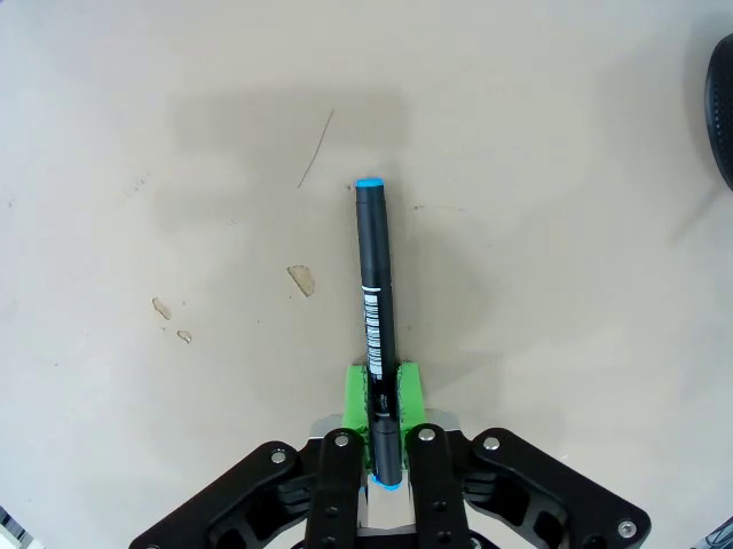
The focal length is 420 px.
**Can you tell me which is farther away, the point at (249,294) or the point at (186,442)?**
Looks like the point at (186,442).

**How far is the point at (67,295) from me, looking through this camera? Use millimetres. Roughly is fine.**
I'd say 148 millimeters.

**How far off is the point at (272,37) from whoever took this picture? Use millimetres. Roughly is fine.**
The camera is 117 millimeters from the point at (272,37).

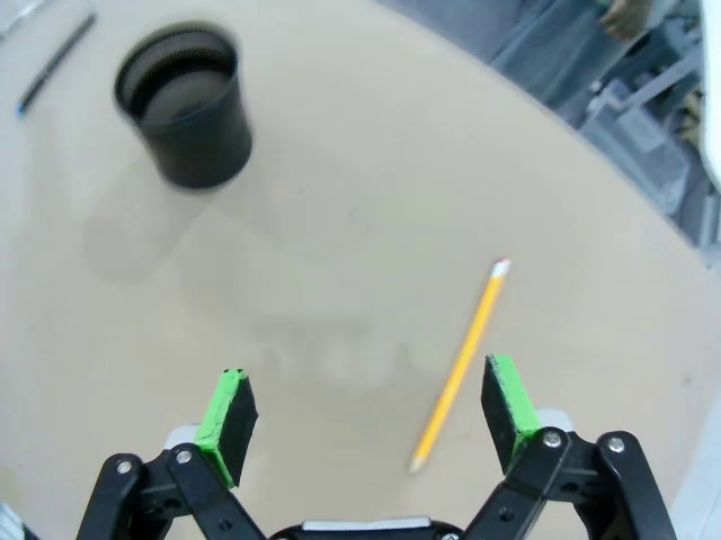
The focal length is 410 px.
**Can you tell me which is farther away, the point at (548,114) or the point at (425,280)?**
Looks like the point at (548,114).

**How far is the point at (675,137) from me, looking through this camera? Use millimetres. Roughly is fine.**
I'd say 1618 millimeters.

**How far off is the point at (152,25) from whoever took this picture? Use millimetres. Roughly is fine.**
The camera is 311 millimeters from the point at (152,25).

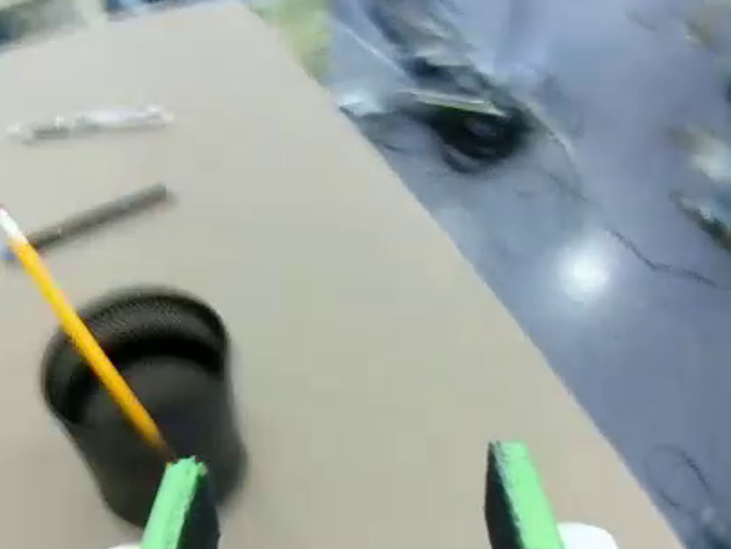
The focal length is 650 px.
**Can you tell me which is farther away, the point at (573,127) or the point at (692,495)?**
Looks like the point at (573,127).

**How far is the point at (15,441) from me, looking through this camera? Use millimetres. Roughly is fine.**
I'd say 324 millimeters.

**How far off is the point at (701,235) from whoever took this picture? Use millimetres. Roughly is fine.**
The camera is 1889 millimeters from the point at (701,235).

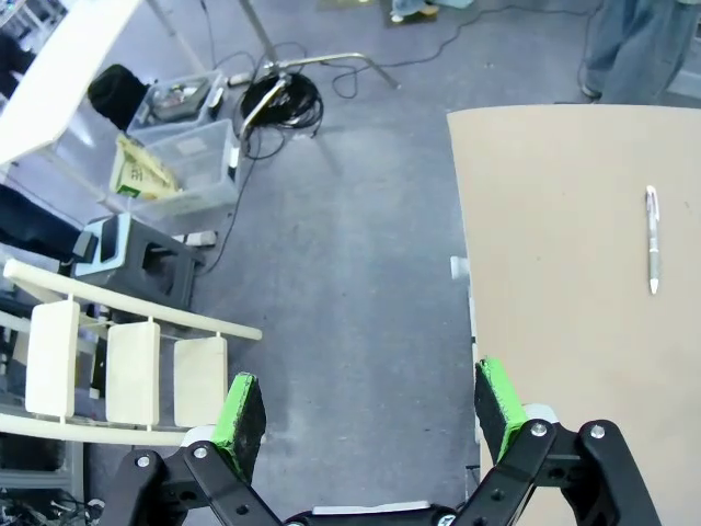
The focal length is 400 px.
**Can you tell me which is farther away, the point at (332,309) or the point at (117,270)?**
Looks like the point at (332,309).

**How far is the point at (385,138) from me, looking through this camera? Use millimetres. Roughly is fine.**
I'd say 1588 millimeters.

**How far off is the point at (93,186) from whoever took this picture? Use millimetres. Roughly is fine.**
The camera is 1169 millimeters from the point at (93,186).

